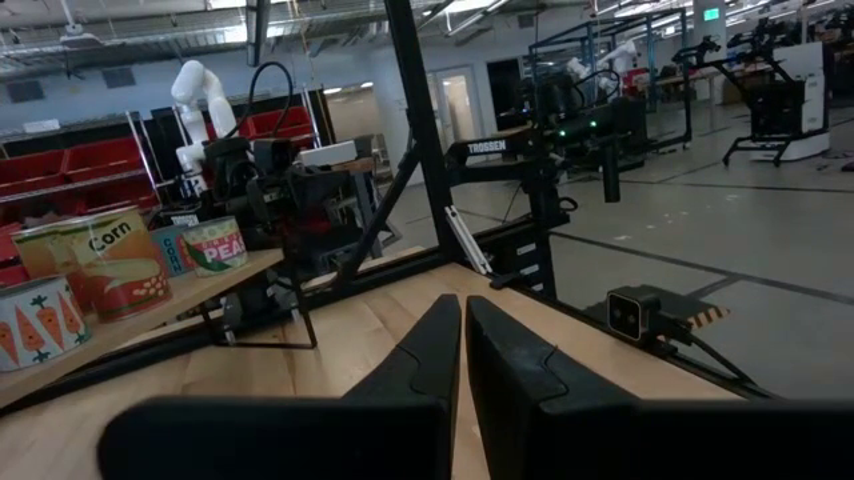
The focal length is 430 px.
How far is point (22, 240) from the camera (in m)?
0.43
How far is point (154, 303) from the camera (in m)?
0.43
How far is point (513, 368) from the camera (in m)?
0.07
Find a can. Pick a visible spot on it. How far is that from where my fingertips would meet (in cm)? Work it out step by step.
Where the fingertips would meet: at (470, 319), depth ~ 11.0 cm
Can: at (215, 239), depth ~ 52.7 cm
Forward = object depth - fingertip depth = 52.7 - 11.0 = 41.7 cm
Right of the fingertips ~ -27.3 cm
Down from the fingertips ~ -2.5 cm
Distance = sqrt(forward**2 + right**2 + down**2) = sqrt(41.7**2 + (-27.3)**2 + (-2.5)**2) = 49.9 cm
